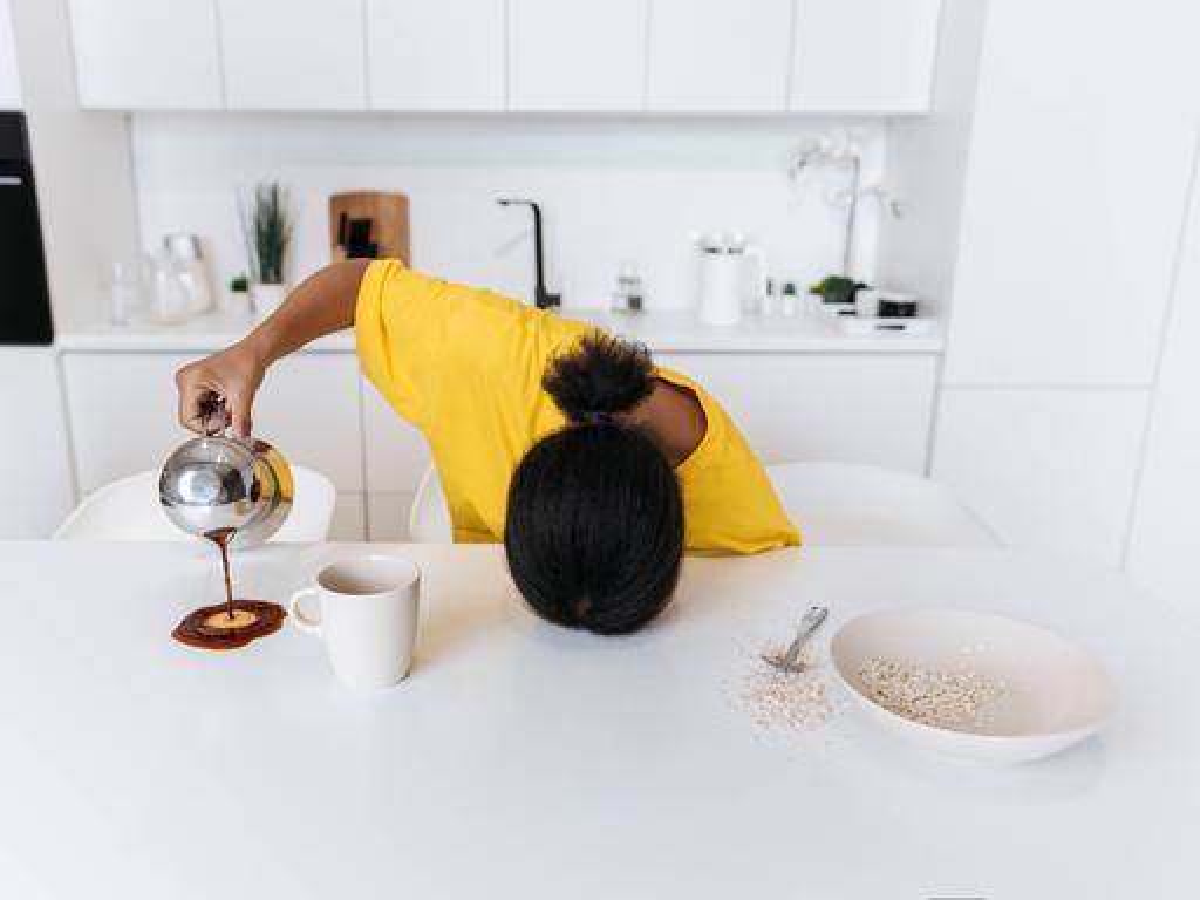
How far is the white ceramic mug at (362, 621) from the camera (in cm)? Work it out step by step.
Edge pixels: (356, 556), (355, 688)
Actual span across the line of sight ~ 12.2 cm
Span in the image = sqrt((356 - 355)**2 + (688 - 556)**2) = 132 px
Focal length ~ 1030 px
Distance = focal length * actual span / span in the image = 1030 * 12.2 / 132 = 95.2 cm
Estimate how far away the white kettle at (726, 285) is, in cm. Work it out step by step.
Edge pixels: (728, 234), (728, 326)
Actual span across the line of sight ~ 24.2 cm
Span in the image = 326 - 234 = 92 px
Distance = focal length * actual span / span in the image = 1030 * 24.2 / 92 = 270.9 cm
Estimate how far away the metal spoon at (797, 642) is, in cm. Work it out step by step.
Edge pixels: (769, 666), (828, 608)
Actual span across the line of sight ~ 8.5 cm
Span in the image = sqrt((828 - 769)**2 + (666 - 608)**2) = 83 px
Distance = focal length * actual span / span in the image = 1030 * 8.5 / 83 = 105.5 cm
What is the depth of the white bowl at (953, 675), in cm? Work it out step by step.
Edge pixels: (831, 663), (1113, 706)
Actual span across the line of sight ~ 27.7 cm
Span in the image = sqrt((1113 - 831)**2 + (706 - 663)**2) = 285 px
Distance = focal length * actual span / span in the image = 1030 * 27.7 / 285 = 100.1 cm
